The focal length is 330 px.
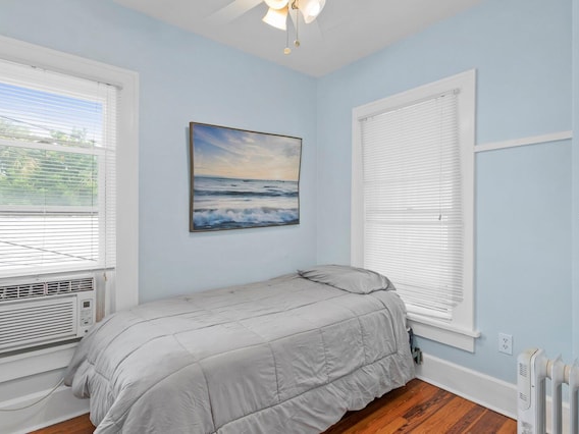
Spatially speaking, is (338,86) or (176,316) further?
(338,86)

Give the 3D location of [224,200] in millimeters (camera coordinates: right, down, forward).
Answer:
(-533, -139, 2726)

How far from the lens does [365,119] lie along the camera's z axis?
2966mm

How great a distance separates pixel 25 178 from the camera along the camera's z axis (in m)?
1.95

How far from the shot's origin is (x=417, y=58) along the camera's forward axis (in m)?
2.55

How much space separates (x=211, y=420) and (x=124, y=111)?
1953mm

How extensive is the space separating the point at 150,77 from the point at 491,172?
2.43 m

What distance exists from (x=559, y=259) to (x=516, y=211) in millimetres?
349

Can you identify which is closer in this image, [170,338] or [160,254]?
[170,338]

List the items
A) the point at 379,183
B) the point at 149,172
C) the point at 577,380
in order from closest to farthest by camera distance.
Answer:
the point at 577,380 → the point at 149,172 → the point at 379,183

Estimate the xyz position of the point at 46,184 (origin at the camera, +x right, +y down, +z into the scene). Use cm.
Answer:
(-147, -19, 201)

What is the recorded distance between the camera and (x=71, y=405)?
6.76 feet

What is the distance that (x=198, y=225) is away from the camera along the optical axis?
258 cm

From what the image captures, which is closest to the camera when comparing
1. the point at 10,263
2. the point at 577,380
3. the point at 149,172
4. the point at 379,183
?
the point at 577,380

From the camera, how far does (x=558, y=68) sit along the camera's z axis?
73.6 inches

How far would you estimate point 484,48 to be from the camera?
2177mm

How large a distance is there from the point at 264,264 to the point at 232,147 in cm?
107

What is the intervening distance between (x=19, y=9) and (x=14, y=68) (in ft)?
1.09

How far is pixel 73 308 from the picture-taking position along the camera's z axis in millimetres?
2030

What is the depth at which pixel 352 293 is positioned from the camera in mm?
2429

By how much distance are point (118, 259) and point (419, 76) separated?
8.40 feet

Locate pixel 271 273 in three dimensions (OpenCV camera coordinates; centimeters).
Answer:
(-17, 53, 306)

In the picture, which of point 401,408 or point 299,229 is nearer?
point 401,408
